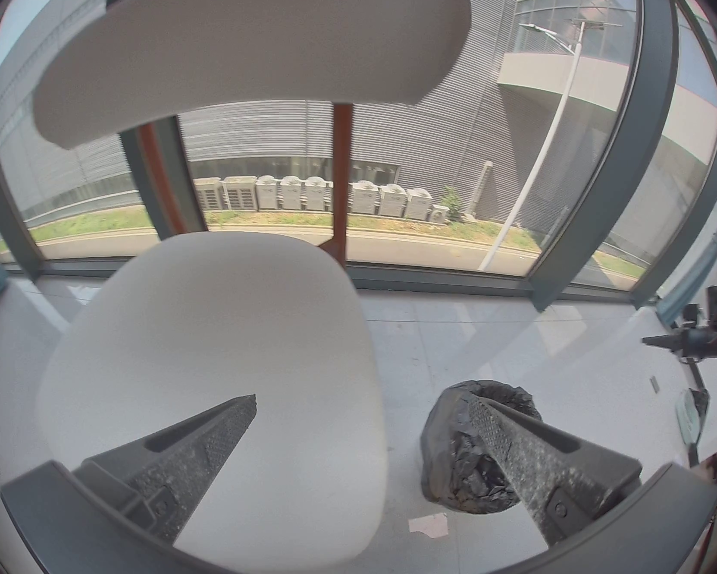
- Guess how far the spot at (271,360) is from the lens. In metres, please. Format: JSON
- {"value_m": 0.177}
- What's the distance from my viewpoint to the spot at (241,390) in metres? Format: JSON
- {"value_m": 0.158}
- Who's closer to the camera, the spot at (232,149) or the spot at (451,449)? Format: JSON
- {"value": "spot at (451,449)"}
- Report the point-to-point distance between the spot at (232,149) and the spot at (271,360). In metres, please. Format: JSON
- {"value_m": 0.654}
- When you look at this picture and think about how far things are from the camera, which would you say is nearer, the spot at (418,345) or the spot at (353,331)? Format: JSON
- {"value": "spot at (353,331)"}
